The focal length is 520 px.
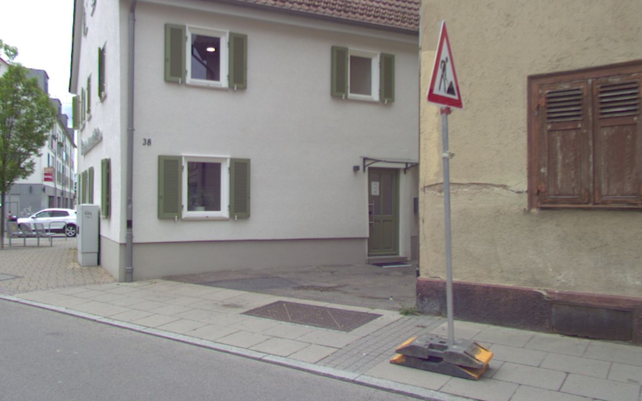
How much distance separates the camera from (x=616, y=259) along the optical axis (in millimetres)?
5651

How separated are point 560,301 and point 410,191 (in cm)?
685

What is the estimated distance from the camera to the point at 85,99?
1461 cm

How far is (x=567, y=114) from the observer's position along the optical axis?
5864mm

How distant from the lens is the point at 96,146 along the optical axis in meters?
11.9

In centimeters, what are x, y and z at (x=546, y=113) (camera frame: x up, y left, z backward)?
(93, -242, -599)

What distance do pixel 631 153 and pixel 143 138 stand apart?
7.37 metres

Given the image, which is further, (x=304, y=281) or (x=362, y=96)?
(x=362, y=96)

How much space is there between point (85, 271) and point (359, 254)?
20.6 feet

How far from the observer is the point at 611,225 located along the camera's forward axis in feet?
18.6

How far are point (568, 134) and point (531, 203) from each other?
804 millimetres

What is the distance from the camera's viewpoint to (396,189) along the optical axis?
41.1 ft

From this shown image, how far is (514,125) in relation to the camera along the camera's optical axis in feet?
20.3

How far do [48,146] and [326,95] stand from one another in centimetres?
1181

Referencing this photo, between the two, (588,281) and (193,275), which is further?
(193,275)

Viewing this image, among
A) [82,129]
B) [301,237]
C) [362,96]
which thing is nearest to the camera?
[301,237]

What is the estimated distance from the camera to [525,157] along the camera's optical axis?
20.0 ft

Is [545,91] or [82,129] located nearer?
[545,91]

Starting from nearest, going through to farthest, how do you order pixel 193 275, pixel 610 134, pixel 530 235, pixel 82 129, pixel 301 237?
pixel 610 134
pixel 530 235
pixel 193 275
pixel 301 237
pixel 82 129

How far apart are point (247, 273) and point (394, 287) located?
292 cm

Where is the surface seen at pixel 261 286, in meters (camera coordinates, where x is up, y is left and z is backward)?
(-1.53, 1.11, -9.43)

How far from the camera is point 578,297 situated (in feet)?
19.1

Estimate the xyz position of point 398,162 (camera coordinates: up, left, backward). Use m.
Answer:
(0.88, -1.76, -12.39)
